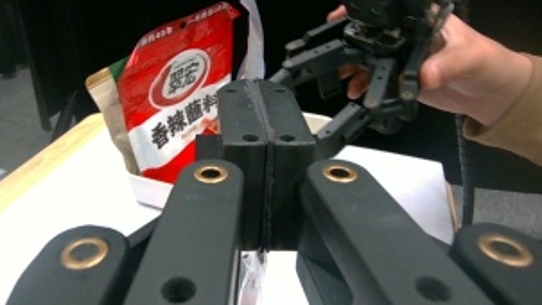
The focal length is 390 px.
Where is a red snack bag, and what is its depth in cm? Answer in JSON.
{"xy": [176, 72], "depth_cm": 40.8}
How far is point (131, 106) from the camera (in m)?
0.385
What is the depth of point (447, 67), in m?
0.282
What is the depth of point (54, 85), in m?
1.531
